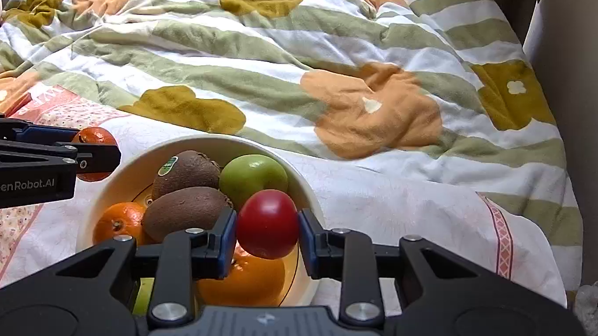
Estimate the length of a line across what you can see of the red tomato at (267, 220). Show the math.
Real size: about 2.9 cm
Opposite edges: (267, 190), (267, 258)
Size in pixels = 258 - 190 = 68 px
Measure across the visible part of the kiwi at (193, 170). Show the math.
Real size: about 5.4 cm
Opposite edges: (154, 178), (218, 166)
Size in pixels = sqrt((218 - 154)^2 + (178 - 166)^2) = 65 px
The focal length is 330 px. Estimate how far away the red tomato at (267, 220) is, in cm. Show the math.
Depth = focal length * real size / size in pixels = 330 * 2.9 / 68 = 14.1 cm
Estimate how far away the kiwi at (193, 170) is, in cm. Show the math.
Depth = focal length * real size / size in pixels = 330 * 5.4 / 65 = 27.4 cm
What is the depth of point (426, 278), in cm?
6.5
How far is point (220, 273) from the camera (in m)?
0.094
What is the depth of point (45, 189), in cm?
11.9
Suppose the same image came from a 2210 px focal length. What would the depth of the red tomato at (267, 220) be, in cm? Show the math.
Depth = focal length * real size / size in pixels = 2210 * 2.9 / 68 = 94.2 cm
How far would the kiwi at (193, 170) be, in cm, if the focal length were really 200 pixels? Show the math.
Depth = focal length * real size / size in pixels = 200 * 5.4 / 65 = 16.6 cm
